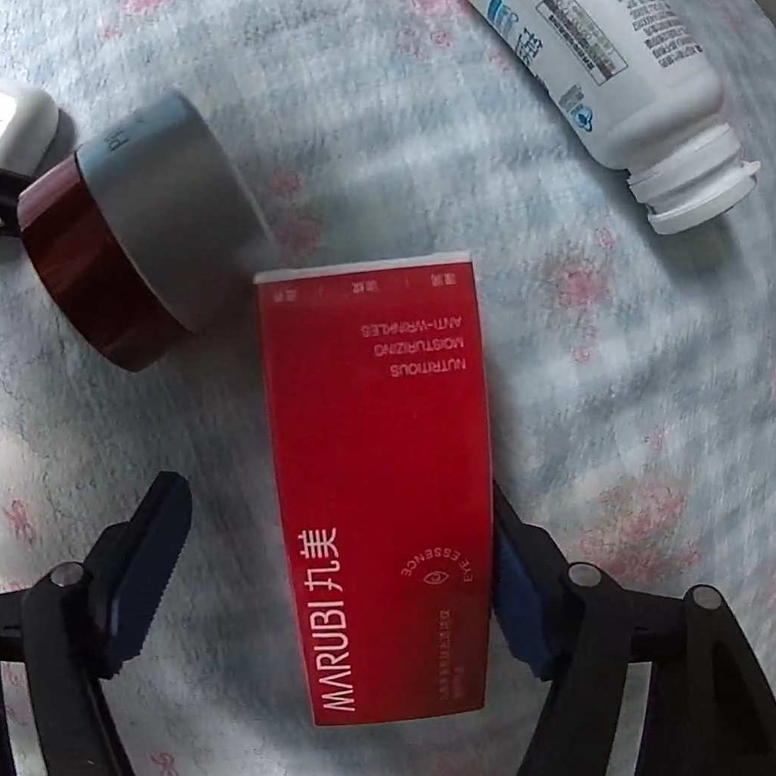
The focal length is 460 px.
The segment joining the red box at (382, 474) and the white bottle at (600, 37) has a length of 4 inches.
Looking through the camera, the white bottle is about 3 inches away.
